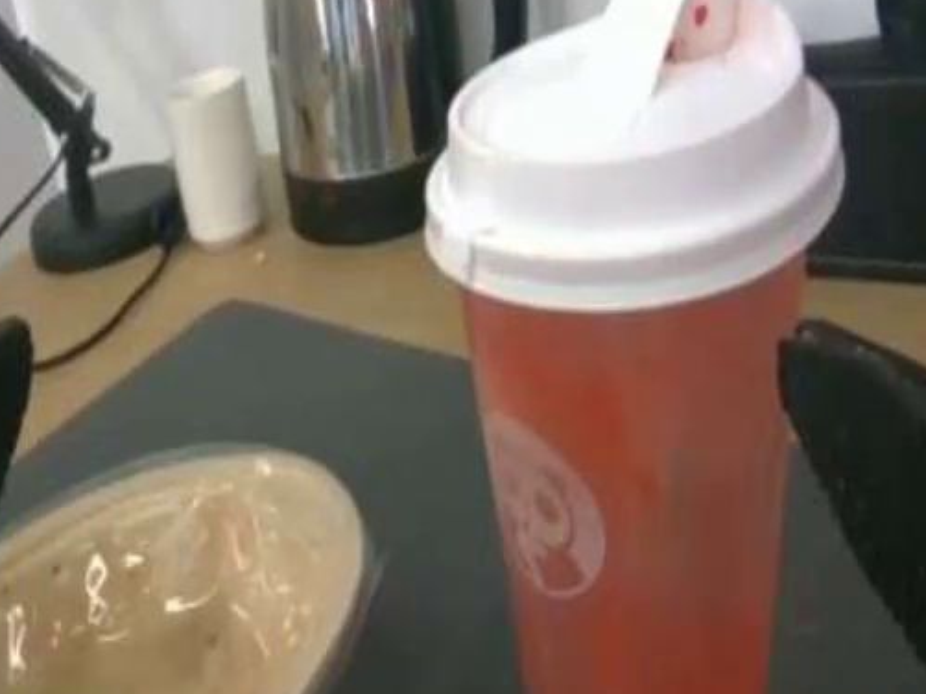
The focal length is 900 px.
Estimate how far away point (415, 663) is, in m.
0.363
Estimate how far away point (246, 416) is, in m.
0.534
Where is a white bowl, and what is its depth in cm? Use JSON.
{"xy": [144, 643], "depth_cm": 35.2}
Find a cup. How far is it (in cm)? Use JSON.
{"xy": [624, 259], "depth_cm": 16.6}
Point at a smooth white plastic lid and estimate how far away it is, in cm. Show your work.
Position in the image: (569, 209)
Edges: (428, 210), (836, 116)
Size in pixels = sqrt((836 - 428)**2 + (210 - 116)**2) = 419 px
Physical size ~ 8.3 cm
Depth = focal length * physical size / size in pixels = 900 * 8.3 / 419 = 17.8 cm
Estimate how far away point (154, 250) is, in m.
0.781
